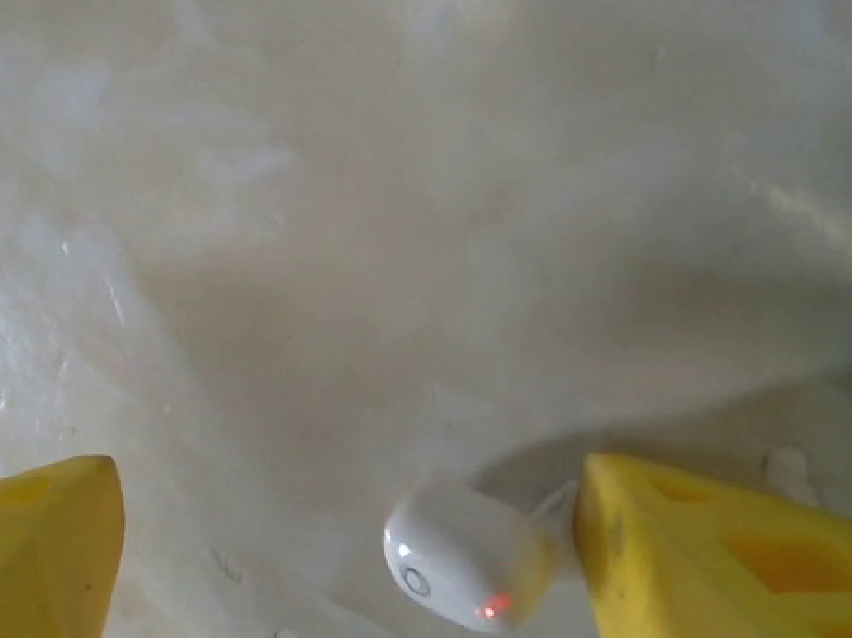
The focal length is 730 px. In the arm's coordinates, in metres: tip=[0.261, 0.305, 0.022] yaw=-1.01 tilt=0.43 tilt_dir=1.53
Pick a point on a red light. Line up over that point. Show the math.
Red light: pixel (498, 605)
Spot straight below the gripper: (382, 443)
Error right in the image ≈ 0.019 m
Error up in the image ≈ -0.011 m
Image right, in the arm's axes = (cos(yaw), sin(yaw)) = (cos(-1.01), sin(-1.01)) = (0.532, -0.847)
Image up, in the arm's axes = (-sin(yaw), cos(yaw)) = (0.847, 0.532)
Move = error right * image right + error up * image up = 0.019 * (0.532, -0.847) + (-0.011) * (0.847, 0.532) = (0.001, -0.022) m
New position = tip + move = (0.261, 0.305) + (0.001, -0.022) = (0.262, 0.283) m
Distance to move = sqrt(0.001^2 + (-0.022)^2) = 0.022 m
Lined up before the move (within 0.02 m)? 0.022 >= 0.02, so no
